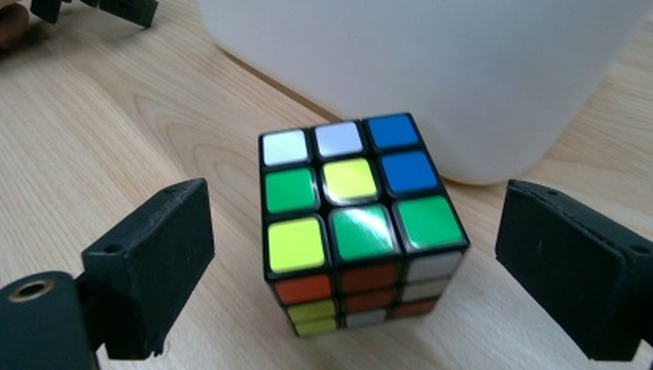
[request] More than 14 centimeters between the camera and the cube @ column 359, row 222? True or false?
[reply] false
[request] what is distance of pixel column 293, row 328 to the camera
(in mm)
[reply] It's roughly 123 millimeters from the lens.
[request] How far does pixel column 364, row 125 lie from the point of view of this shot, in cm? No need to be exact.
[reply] Maybe 12 centimeters.
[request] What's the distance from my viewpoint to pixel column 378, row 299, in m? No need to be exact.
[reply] The camera is 0.11 meters from pixel column 378, row 299.
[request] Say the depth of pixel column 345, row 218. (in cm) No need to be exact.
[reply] Looks like 10 centimeters.
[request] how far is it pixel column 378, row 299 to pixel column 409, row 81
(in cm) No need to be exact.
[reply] 9 centimeters or so.
